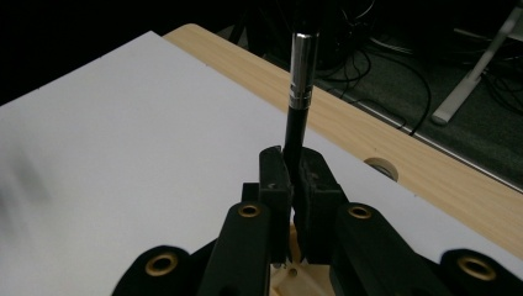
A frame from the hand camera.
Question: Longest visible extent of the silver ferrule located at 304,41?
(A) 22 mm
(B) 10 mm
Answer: (A) 22 mm

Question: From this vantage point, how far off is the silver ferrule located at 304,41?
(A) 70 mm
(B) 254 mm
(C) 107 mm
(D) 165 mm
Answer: (A) 70 mm

